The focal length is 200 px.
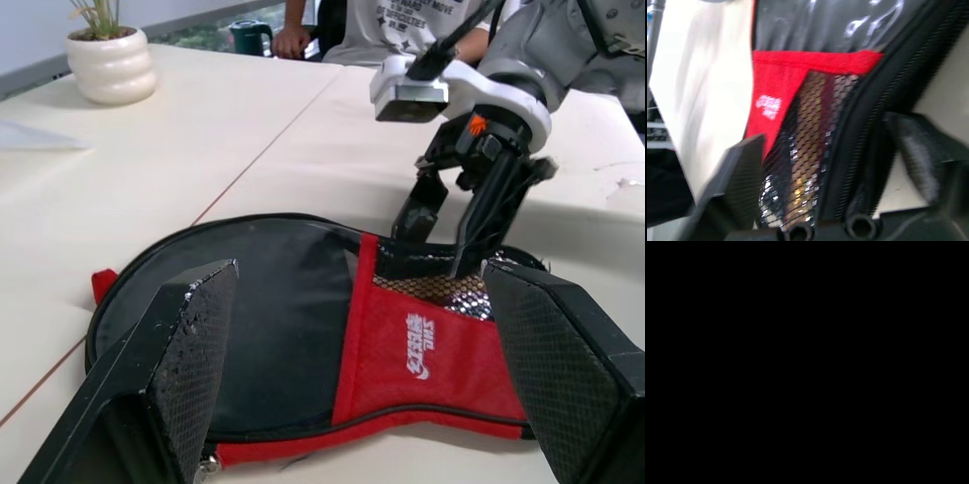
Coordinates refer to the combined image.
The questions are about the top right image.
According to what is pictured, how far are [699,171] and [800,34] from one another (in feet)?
0.810

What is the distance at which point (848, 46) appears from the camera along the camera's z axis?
0.113 metres

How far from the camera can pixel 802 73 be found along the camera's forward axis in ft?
0.420

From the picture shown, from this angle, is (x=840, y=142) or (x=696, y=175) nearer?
(x=840, y=142)

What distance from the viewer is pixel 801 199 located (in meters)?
0.111

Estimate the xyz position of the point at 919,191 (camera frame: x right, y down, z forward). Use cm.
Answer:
(4.3, 2.7, 7.4)

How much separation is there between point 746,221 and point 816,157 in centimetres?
4.8

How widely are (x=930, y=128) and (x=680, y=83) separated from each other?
0.436 m

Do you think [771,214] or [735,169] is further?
[771,214]

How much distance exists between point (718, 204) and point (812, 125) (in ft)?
0.221

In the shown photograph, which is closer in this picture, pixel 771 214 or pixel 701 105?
pixel 771 214

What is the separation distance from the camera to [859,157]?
8.9 cm

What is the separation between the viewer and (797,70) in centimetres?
13.1

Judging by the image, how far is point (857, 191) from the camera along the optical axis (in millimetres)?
92

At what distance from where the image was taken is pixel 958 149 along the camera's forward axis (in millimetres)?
64

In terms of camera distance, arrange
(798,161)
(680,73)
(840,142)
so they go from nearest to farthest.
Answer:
(840,142), (798,161), (680,73)

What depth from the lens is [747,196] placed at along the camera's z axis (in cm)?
7.5

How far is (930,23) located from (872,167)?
0.227ft

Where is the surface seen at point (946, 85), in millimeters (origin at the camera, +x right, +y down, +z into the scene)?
(68, -17, 94)

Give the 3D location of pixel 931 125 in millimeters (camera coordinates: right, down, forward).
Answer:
(48, 2, 74)

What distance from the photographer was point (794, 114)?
12.8 centimetres

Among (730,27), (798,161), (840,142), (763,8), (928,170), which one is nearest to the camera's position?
(928,170)

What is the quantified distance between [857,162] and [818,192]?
0.027 meters
